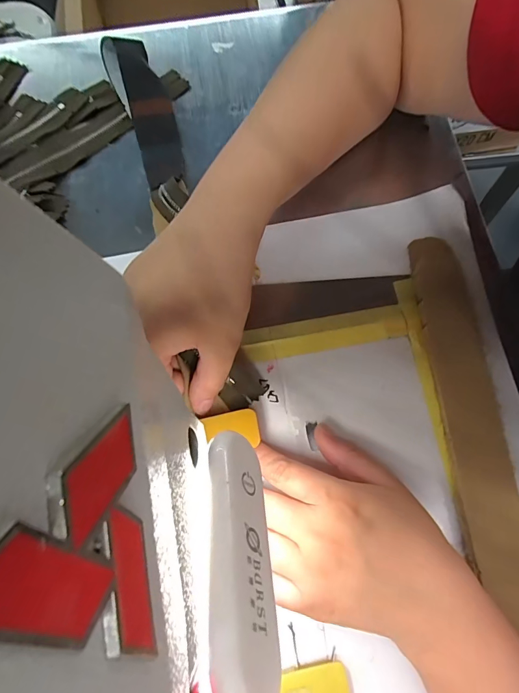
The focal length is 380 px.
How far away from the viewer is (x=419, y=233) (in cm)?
28.9

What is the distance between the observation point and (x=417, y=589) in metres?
0.175

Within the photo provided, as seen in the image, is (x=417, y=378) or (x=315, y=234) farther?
(x=315, y=234)

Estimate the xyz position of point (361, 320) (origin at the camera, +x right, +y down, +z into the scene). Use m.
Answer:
(0.075, -0.018, 0.273)

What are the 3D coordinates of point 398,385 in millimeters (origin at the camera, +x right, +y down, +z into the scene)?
(97, 28, 256)

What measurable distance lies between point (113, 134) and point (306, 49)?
16.9cm

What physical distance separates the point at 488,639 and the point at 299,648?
107 mm

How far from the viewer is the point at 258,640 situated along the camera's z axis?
0.108 m

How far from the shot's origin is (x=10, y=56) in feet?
1.208

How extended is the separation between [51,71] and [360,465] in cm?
41.1

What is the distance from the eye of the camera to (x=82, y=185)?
324 mm

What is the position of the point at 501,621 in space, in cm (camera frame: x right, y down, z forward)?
(12.2, 13.9, 17.2)

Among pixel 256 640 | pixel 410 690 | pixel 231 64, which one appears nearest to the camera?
pixel 256 640

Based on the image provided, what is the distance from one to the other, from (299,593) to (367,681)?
3.36 inches

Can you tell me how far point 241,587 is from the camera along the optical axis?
0.380ft

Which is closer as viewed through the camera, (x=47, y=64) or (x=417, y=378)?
(x=417, y=378)

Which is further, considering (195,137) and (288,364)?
(195,137)

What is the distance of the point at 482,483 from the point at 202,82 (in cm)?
38.4

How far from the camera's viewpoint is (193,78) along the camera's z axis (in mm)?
350

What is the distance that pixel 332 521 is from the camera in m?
0.188

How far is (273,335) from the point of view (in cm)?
27.4

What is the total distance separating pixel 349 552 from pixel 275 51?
1.337 feet

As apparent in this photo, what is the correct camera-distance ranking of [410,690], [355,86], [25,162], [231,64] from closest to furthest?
[410,690]
[355,86]
[25,162]
[231,64]
